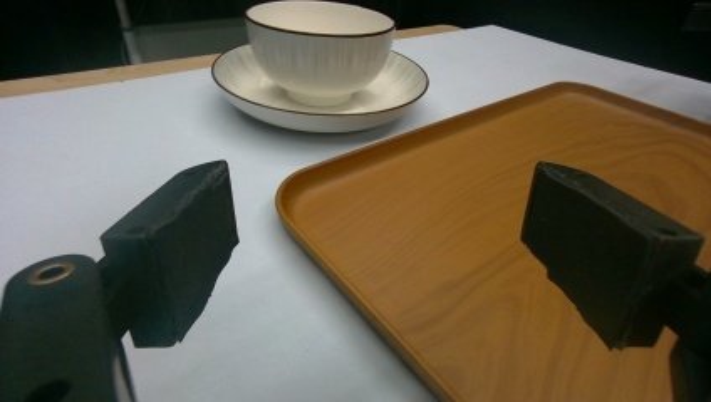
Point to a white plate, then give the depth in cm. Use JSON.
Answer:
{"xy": [243, 84], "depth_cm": 32.1}

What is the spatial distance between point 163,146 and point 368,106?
16.3 cm

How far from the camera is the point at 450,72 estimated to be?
42.5 cm

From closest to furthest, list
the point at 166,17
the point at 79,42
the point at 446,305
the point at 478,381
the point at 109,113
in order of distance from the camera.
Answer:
the point at 478,381 < the point at 446,305 < the point at 109,113 < the point at 79,42 < the point at 166,17

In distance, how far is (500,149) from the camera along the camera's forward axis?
27.9 cm

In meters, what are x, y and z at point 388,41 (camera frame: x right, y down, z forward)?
(0.026, -0.118, 0.269)

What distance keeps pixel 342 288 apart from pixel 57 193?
0.171 m

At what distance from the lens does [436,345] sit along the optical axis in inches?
5.63

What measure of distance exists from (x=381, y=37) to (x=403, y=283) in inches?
7.08

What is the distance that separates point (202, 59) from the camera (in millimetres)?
455

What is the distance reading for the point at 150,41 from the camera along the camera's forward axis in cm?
147.6

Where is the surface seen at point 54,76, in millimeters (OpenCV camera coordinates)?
(-312, -130, 376)

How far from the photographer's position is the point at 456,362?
0.138 metres

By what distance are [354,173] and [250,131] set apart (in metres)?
0.095

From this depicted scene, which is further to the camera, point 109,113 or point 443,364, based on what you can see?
point 109,113

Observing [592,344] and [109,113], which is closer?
[592,344]

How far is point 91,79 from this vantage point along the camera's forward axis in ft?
1.236

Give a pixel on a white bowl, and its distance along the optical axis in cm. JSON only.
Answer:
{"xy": [321, 47], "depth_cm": 24.3}

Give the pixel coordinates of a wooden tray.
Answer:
(520, 218)

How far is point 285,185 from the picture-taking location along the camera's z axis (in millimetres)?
204
